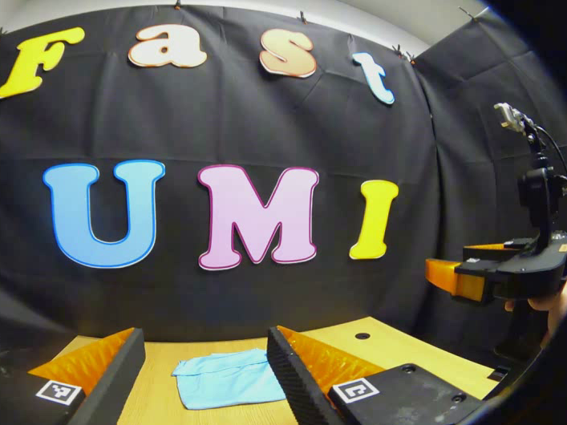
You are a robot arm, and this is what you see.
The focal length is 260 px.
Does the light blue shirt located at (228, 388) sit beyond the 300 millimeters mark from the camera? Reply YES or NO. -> YES
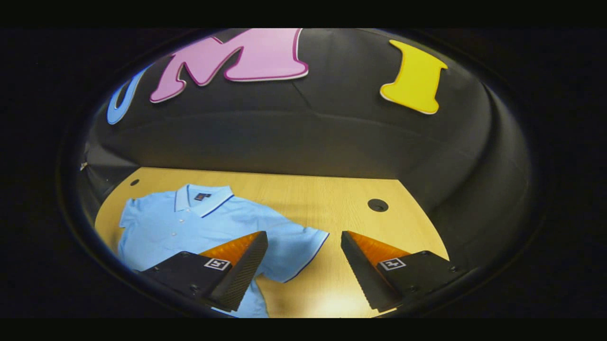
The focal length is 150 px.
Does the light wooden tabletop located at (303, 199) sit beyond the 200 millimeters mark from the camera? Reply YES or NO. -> YES
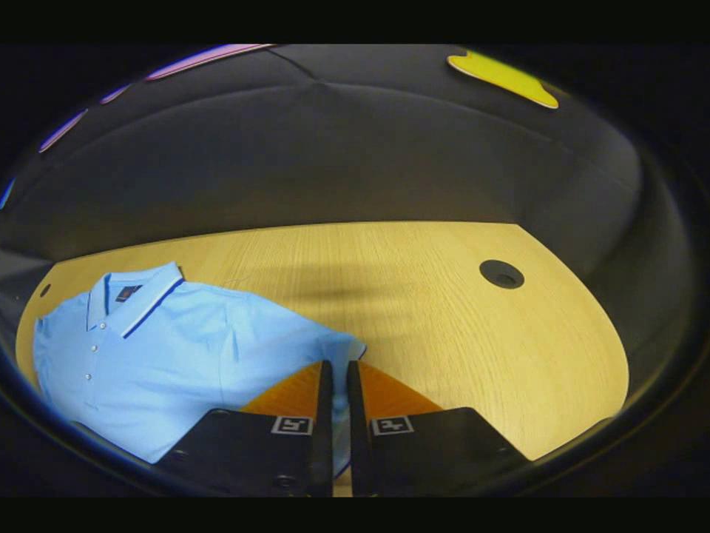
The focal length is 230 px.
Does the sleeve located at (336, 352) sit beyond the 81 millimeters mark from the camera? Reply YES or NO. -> YES
